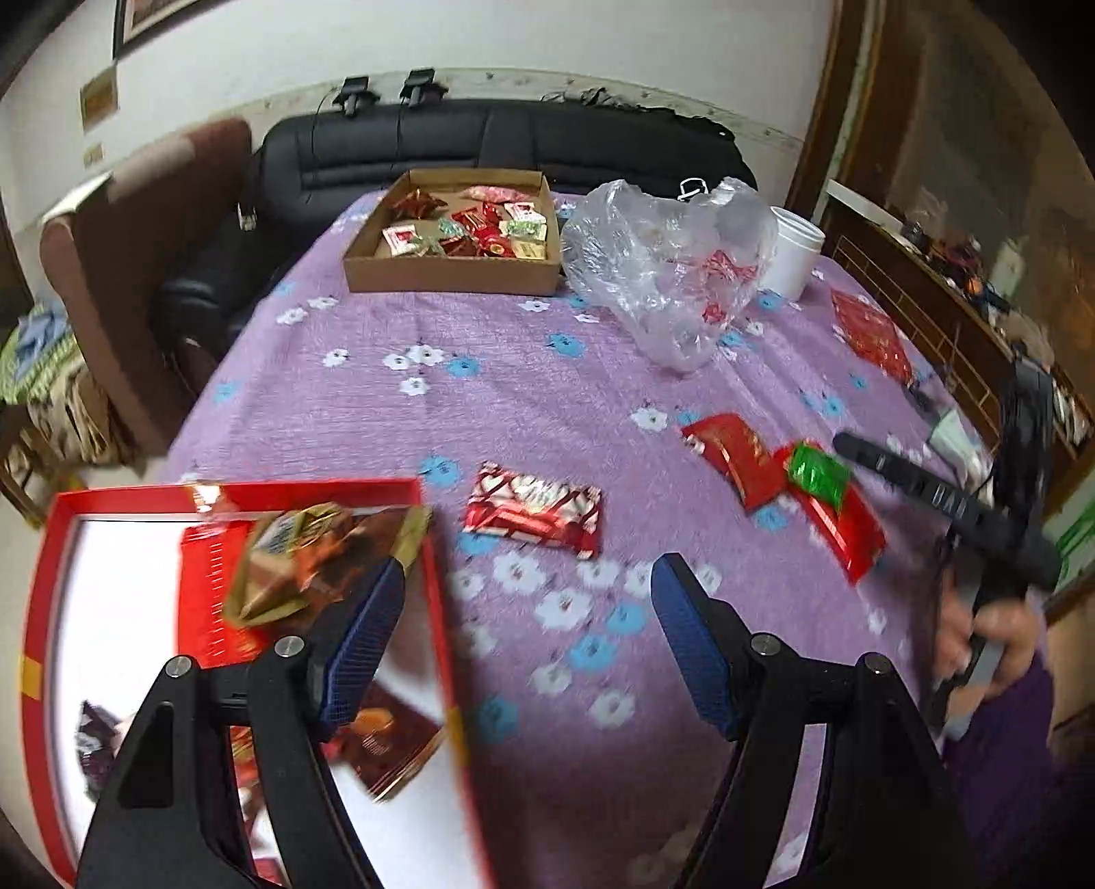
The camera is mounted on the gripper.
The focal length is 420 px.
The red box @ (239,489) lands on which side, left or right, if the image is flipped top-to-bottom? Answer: left
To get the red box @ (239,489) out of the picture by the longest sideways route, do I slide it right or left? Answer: right
